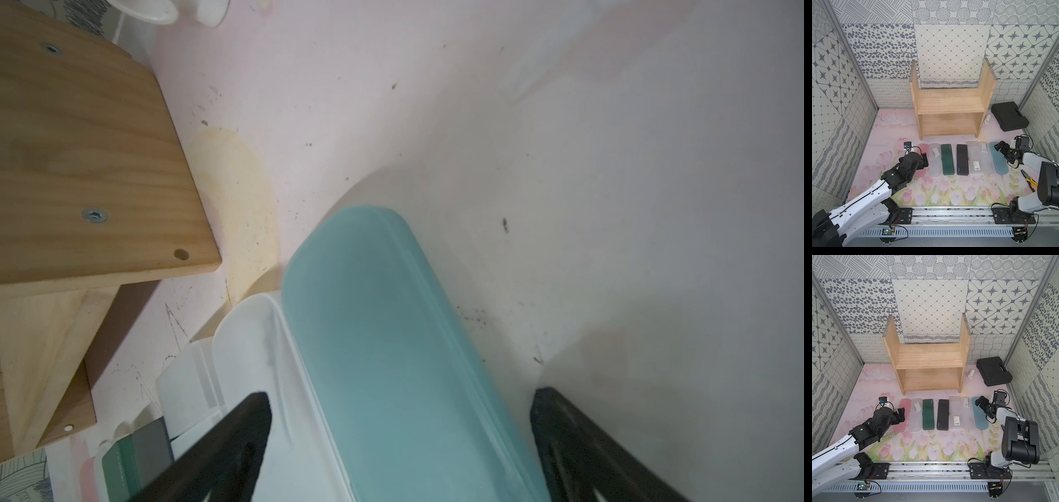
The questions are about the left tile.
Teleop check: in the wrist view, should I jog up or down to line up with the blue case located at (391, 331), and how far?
up: 10 mm
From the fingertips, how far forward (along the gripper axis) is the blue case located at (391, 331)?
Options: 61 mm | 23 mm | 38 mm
23 mm
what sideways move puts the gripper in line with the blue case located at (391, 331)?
left: 4 mm
